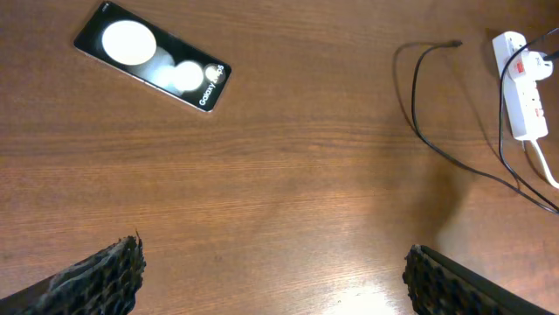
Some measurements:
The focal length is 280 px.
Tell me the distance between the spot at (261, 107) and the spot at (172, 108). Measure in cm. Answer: 11.0 centimeters
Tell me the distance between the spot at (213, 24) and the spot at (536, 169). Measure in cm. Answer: 61.9 centimeters
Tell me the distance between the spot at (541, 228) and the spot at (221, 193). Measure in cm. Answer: 56.6 centimeters
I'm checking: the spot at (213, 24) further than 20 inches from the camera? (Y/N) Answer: N
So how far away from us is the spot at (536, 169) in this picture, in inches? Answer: 20.6 inches
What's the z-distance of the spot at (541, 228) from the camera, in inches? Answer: 19.7 inches
